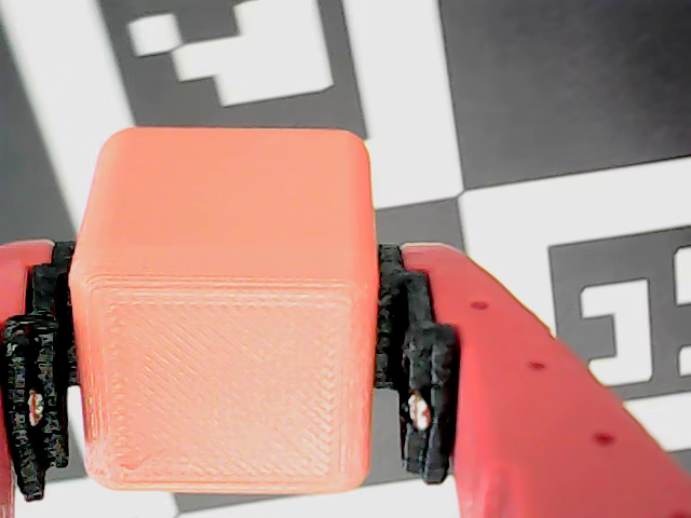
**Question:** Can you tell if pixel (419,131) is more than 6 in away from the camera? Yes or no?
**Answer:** no

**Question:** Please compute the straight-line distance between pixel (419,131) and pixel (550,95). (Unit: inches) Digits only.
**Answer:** 0.8

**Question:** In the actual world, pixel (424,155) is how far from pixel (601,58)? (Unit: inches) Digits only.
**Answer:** 1.1

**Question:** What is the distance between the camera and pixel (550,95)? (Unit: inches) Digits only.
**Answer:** 4.0

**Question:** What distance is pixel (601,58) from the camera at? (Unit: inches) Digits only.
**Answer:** 3.9

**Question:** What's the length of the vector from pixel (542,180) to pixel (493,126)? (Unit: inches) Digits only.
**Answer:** 0.5

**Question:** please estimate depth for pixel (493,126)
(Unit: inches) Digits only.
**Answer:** 4.1

